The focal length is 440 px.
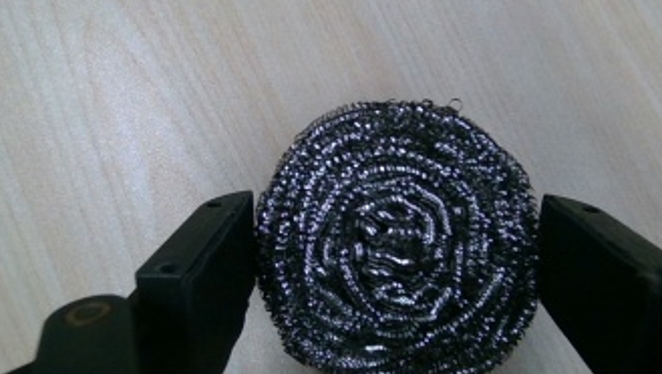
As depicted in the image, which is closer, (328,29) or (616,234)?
(616,234)

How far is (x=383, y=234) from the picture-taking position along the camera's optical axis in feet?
0.266

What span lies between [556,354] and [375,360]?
0.064 meters

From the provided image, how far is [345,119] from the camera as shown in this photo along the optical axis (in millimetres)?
87

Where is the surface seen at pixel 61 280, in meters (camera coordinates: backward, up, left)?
(-0.119, -0.025, 0.072)

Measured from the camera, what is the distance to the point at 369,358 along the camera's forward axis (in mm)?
82

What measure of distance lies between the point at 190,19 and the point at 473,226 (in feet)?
0.306

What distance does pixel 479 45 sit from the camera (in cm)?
11.9

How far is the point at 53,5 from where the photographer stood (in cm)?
12.2

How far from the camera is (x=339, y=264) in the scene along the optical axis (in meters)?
0.082

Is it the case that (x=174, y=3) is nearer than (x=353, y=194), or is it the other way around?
(x=353, y=194)

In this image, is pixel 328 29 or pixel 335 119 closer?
pixel 335 119

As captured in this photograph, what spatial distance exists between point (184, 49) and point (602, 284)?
112 millimetres

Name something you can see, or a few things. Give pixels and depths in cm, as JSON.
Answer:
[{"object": "steel scourer", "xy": [399, 248], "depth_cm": 8.0}]

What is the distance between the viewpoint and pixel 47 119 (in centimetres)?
12.1

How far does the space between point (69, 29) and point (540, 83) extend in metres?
0.130

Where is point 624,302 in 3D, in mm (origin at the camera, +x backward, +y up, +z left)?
(-63, -17, -44)

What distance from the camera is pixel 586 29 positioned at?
11.8cm
